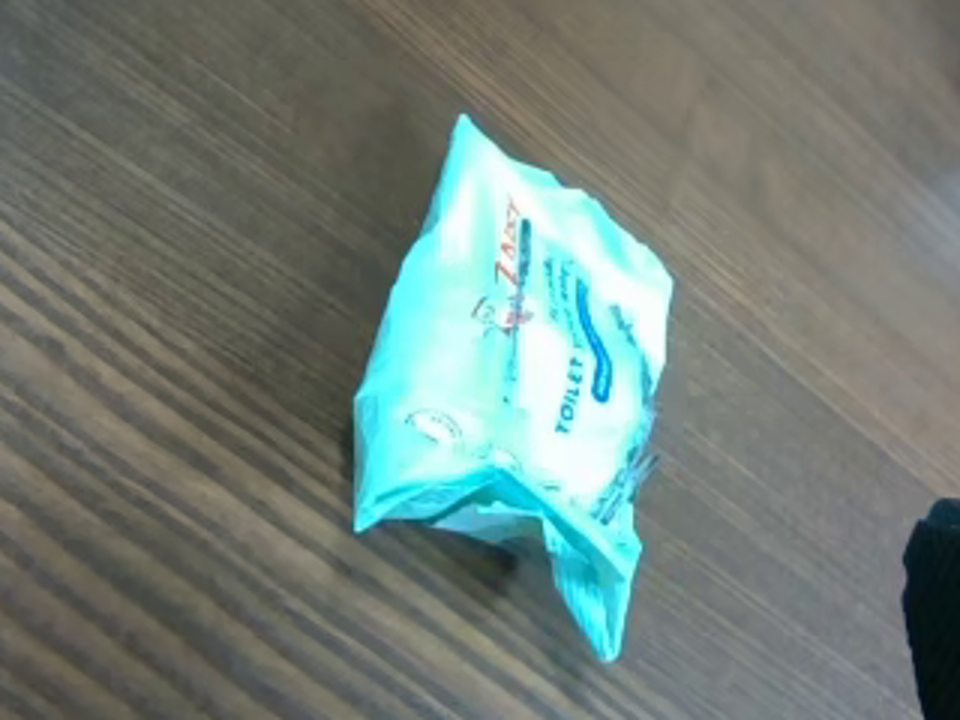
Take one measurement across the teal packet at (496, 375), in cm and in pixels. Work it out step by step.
Real size: about 6.6 cm
Opposite edges: (380, 335), (650, 428)
Size in the image = sqrt((650 - 380)^2 + (428 - 335)^2) = 286 px
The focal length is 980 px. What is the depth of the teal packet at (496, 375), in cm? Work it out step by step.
Distance from the camera = focal length * real size / size in the image = 980 * 6.6 / 286 = 22.6 cm
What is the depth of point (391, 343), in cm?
21.7
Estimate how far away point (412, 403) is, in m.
0.206
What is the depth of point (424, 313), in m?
0.220
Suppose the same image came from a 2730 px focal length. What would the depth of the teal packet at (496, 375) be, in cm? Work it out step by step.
Distance from the camera = focal length * real size / size in the image = 2730 * 6.6 / 286 = 63.0 cm
